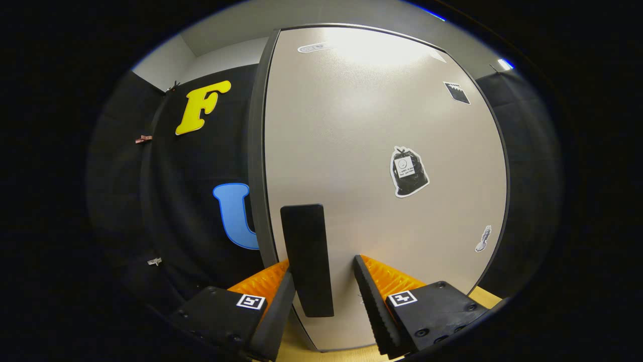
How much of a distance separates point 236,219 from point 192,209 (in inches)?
8.17

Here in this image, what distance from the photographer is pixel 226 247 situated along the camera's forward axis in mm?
518

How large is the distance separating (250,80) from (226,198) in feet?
1.962

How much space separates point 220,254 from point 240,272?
118 mm

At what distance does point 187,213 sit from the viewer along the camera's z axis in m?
0.481

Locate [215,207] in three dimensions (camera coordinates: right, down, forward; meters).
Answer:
(-0.411, 0.087, 0.514)

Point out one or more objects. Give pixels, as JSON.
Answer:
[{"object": "wood floor", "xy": [485, 296]}, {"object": "long black handle", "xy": [307, 259]}, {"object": "shoe cabinet door", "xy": [371, 151]}]

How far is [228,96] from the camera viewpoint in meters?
0.511

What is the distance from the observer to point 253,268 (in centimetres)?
53.5

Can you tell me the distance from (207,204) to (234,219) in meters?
0.132

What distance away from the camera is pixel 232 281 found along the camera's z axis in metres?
0.517

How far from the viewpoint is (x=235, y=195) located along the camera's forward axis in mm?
533

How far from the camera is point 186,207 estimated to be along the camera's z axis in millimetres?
481

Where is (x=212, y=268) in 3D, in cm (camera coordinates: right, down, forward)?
(-48.6, 39.9, 49.6)

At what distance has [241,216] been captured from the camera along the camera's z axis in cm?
53.6
